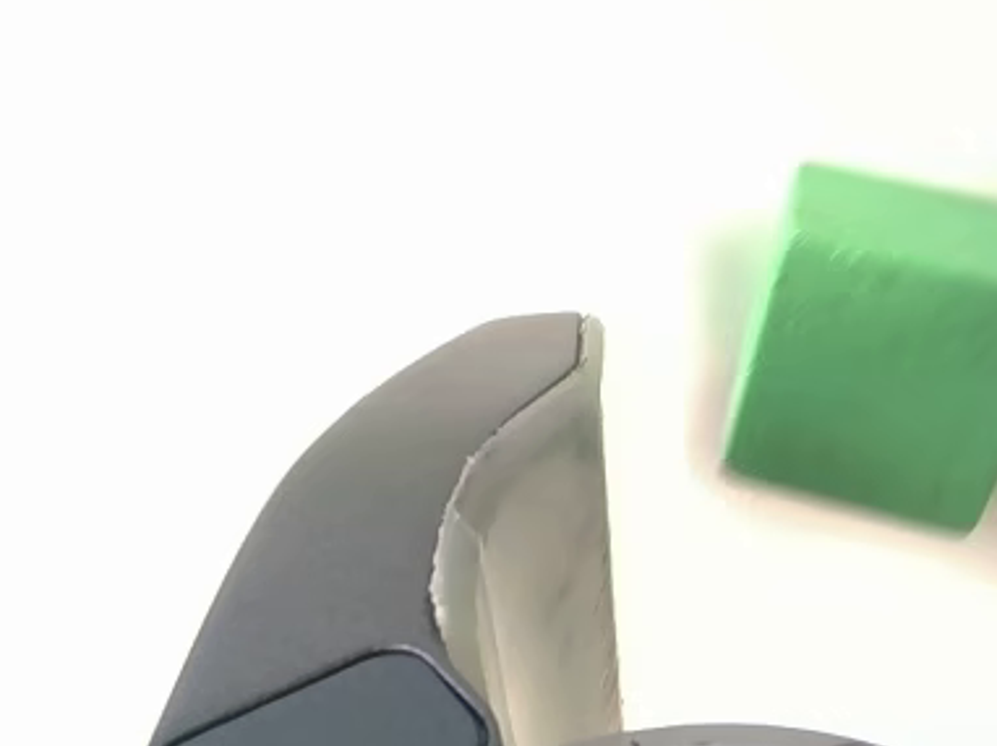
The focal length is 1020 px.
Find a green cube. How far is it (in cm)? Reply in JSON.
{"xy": [901, 353], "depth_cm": 14.3}
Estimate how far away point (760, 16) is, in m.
0.161
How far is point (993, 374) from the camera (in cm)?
14.1
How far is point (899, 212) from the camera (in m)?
0.155
